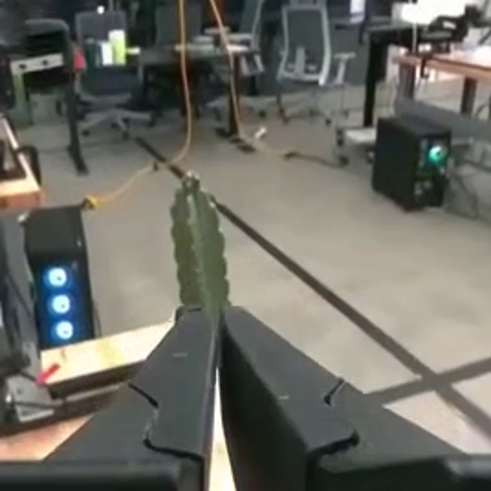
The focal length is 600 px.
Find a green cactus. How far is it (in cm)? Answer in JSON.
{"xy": [198, 240], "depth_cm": 72.3}
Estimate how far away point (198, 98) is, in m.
5.277
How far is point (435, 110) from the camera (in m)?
3.634
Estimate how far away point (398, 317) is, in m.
2.594
